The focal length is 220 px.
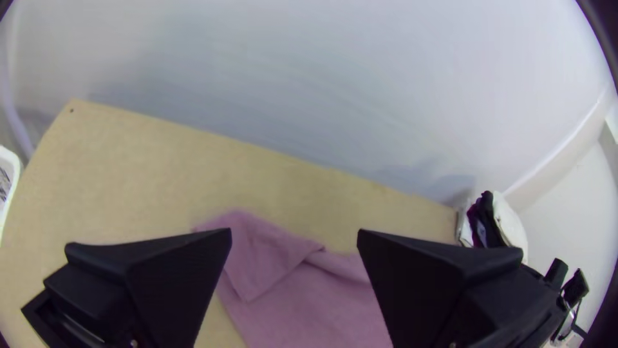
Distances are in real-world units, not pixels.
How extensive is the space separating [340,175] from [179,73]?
1.063 feet

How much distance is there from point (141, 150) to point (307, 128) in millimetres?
290

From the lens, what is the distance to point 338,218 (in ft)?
1.083

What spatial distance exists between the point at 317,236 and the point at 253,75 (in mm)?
257

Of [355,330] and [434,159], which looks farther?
[434,159]

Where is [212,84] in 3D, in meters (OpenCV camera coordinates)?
(-0.130, -0.151, 0.320)

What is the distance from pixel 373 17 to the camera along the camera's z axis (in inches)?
9.20

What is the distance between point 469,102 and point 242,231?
1.634 feet

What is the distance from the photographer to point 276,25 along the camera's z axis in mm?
249

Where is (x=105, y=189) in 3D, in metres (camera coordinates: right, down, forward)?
(-0.222, 0.013, 0.192)

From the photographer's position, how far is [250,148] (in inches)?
12.88

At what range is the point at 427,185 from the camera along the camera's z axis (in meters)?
0.608

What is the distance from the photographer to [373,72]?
0.315m

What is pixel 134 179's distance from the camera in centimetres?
21.9

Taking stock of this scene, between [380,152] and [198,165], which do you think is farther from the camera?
[380,152]

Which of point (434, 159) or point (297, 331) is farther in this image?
point (434, 159)

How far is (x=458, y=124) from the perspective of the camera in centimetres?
40.1
